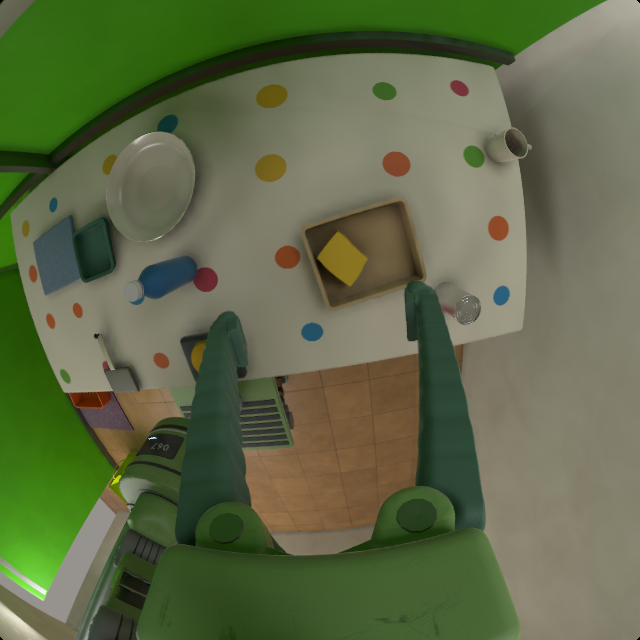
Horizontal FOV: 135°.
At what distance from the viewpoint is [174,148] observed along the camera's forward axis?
1.544 feet

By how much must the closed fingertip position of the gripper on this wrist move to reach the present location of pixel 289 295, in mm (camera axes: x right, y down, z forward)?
(-72, -53, 381)

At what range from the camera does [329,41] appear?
0.387 m

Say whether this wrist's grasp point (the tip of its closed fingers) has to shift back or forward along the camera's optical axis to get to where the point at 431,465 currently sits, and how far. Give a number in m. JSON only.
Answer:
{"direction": "back", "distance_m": 0.170}

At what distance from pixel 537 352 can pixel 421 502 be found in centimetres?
118.5

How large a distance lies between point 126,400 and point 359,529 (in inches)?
104.04

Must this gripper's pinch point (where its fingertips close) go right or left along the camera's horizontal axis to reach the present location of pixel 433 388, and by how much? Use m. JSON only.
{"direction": "right", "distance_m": 0.041}

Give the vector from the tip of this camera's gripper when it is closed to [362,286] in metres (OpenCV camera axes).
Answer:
(0.093, -0.073, 0.369)

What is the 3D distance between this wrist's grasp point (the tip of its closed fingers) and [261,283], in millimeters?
403

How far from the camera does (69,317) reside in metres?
0.629

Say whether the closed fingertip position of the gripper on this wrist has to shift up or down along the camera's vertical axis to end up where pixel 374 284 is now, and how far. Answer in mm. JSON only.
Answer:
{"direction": "up", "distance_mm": 78}

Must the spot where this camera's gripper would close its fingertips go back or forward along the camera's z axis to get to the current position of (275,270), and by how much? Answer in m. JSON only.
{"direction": "forward", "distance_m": 0.361}

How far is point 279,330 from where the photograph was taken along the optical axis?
64.4 centimetres

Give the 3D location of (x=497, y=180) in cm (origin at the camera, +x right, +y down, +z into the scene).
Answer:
(44.1, -34.6, 51.1)

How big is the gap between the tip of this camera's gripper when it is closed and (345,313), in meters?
0.400

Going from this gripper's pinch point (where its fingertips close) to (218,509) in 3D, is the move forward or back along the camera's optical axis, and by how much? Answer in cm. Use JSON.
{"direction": "back", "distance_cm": 17.8}

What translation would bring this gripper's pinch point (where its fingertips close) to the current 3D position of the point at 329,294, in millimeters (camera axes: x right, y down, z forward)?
(19, -55, 375)

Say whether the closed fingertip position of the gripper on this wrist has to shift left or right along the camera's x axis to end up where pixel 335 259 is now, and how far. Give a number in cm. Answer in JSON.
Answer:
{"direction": "right", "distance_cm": 2.8}

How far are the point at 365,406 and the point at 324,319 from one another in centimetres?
128.5

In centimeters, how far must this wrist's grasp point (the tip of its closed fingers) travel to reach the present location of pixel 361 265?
33.3
